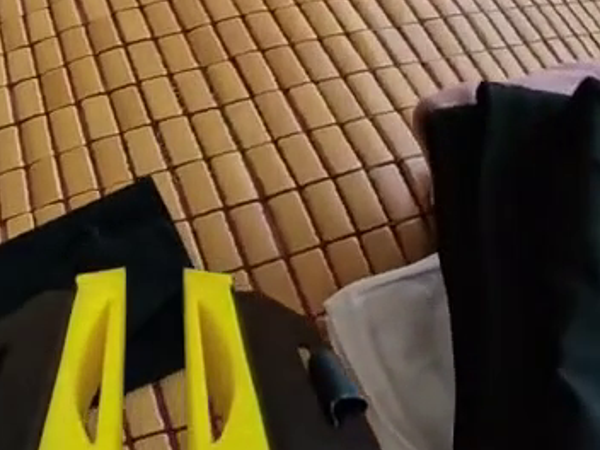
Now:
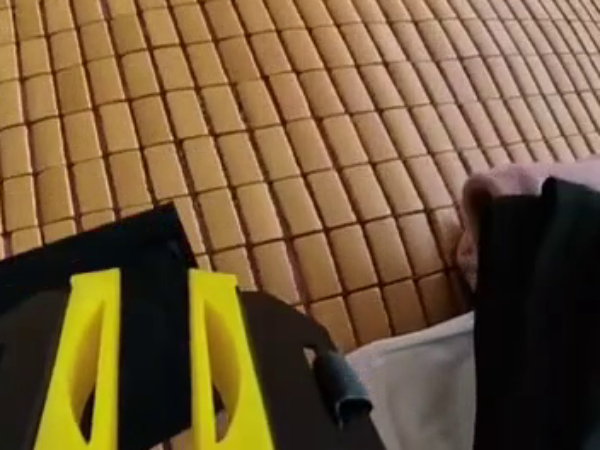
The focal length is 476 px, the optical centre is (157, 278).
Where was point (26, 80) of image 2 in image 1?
[14, 86]
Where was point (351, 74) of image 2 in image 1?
[315, 46]
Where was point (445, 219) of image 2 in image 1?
[417, 168]
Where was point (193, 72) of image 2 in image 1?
[165, 61]
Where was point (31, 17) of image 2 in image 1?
[15, 30]
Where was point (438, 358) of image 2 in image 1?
[418, 292]
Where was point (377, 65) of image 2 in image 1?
[339, 36]
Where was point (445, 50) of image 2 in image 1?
[405, 15]
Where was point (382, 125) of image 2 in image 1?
[348, 88]
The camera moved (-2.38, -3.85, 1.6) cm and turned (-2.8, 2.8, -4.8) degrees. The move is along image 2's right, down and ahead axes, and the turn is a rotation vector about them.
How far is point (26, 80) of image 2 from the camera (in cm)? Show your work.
Same point in image 1: (14, 86)
Lens distortion: too large to triangulate
Estimated depth ≈ 35.7 cm
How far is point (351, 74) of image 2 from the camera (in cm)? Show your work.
Same point in image 1: (315, 46)
Lens distortion: too large to triangulate
Estimated depth ≈ 34.0 cm
